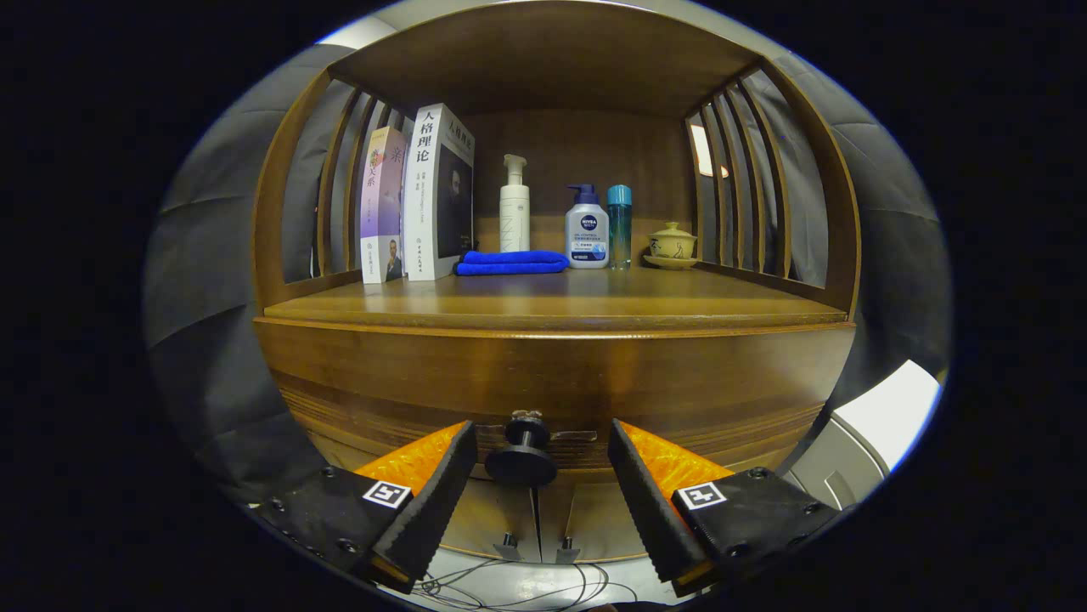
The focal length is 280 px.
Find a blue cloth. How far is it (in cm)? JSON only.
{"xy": [526, 262], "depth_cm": 32.3}
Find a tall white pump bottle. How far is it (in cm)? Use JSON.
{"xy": [515, 192], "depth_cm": 35.0}
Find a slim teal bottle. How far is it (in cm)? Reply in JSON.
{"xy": [621, 192], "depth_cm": 34.7}
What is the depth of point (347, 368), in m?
0.153
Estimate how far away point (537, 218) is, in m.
0.454
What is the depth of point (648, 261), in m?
0.412
